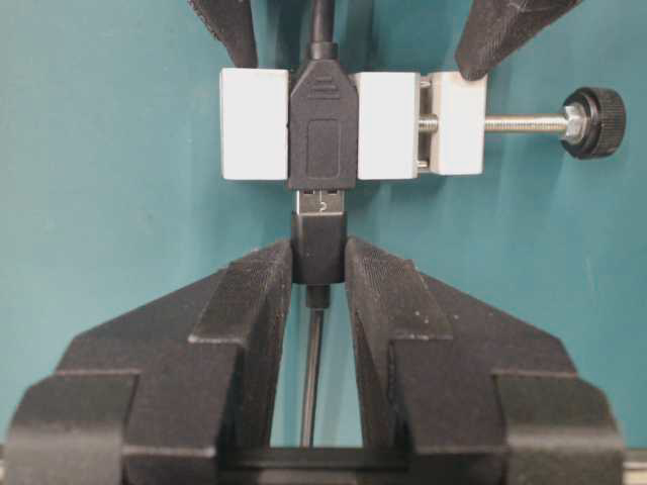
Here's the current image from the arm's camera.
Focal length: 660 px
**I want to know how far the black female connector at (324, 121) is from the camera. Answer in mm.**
Around 161 mm

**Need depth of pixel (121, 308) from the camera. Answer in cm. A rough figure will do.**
Around 17 cm

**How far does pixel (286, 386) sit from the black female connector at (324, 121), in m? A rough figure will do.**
Around 0.07 m

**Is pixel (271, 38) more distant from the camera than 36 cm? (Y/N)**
N

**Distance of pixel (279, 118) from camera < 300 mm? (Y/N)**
Y

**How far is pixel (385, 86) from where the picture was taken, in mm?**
Around 160 mm

